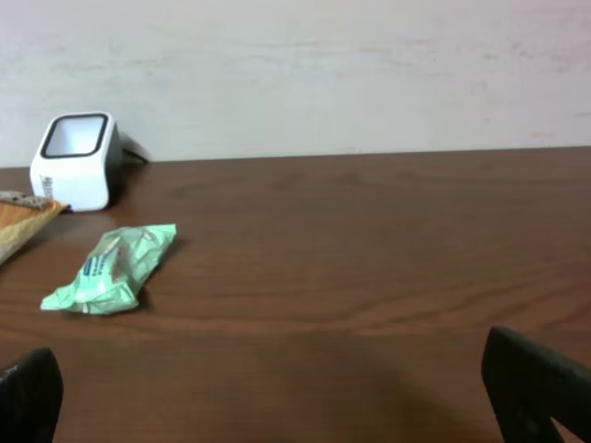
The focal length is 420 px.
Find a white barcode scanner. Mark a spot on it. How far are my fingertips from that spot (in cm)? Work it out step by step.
Where the fingertips would meet: at (259, 376), depth ≈ 9.5 cm
White barcode scanner: at (75, 174), depth ≈ 47.0 cm
Forward = object depth - fingertip depth = 47.0 - 9.5 = 37.5 cm
Right of the fingertips ≈ -21.0 cm
Down from the fingertips ≈ -9.2 cm
Total distance = √(forward² + right² + down²) = √(37.5² + (-21.0)² + (-9.2)²) = 44.0 cm
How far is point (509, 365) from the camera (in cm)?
8.4
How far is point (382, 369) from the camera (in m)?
0.283
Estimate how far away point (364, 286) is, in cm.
35.6
